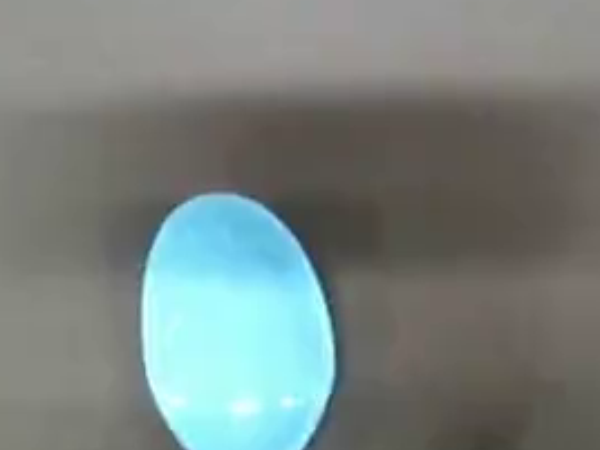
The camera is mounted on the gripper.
Input: From the camera, how far is the blue spoon near column 238, row 352?
Output: around 143 mm
Input: please estimate depth for pixel column 516, row 133
Output: around 141 mm
Input: Find the depth of pixel column 491, row 126.
Output: around 141 mm
